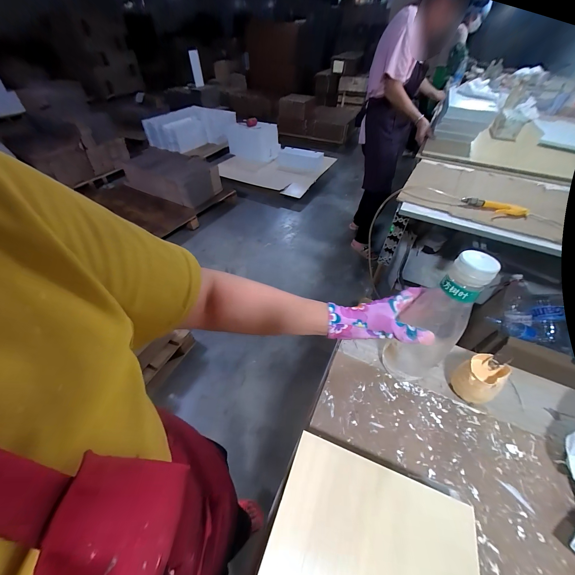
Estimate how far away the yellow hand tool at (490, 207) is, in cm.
80.5
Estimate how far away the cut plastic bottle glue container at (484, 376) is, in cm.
37.4
